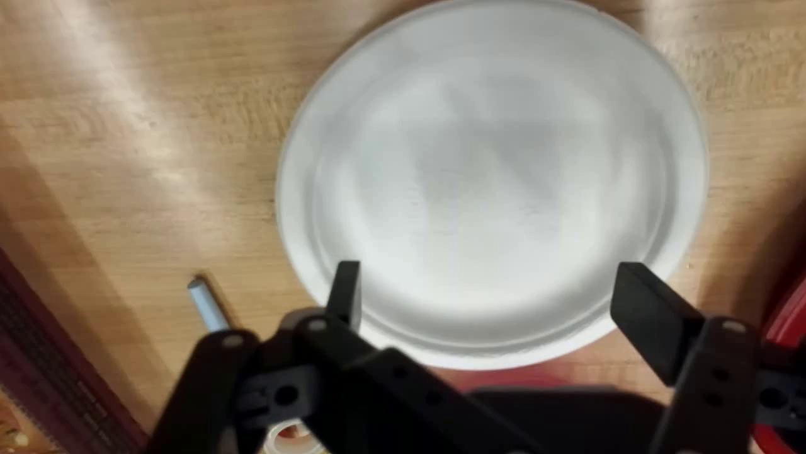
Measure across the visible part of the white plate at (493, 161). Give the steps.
True size ≈ 15.7 cm
Edges: (277, 184), (706, 184)
Size in pixels = 706 − 277 = 429 px
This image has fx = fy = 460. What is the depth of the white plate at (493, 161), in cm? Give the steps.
Depth = focal length × true size ÷ size in pixels = 460 × 15.7 ÷ 429 = 16.8 cm
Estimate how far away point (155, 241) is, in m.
0.209
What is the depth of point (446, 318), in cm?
21.3
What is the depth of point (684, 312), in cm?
12.5
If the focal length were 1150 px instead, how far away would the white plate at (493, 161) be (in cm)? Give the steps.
Depth = focal length × true size ÷ size in pixels = 1150 × 15.7 ÷ 429 = 42.1 cm
